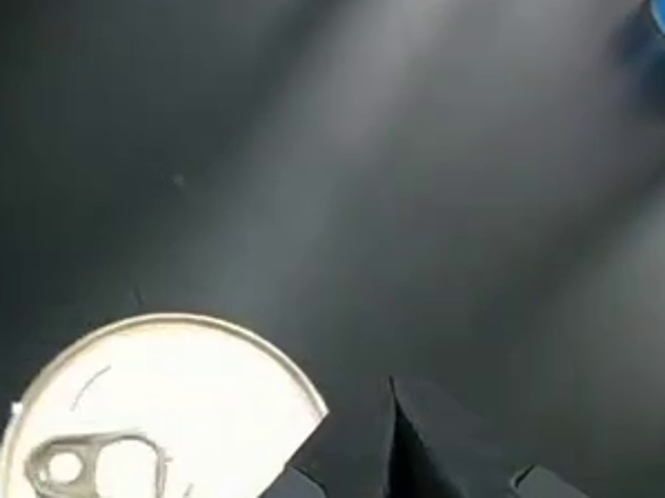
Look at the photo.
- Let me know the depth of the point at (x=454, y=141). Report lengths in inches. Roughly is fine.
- 13 inches.
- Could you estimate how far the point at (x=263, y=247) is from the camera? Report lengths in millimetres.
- 266 millimetres.
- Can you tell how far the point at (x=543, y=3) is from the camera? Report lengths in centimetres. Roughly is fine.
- 42 centimetres.
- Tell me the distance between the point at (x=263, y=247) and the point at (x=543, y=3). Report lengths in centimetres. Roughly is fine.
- 26 centimetres.
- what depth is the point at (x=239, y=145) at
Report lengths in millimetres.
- 284 millimetres.
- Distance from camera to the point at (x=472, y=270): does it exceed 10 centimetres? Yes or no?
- Yes.
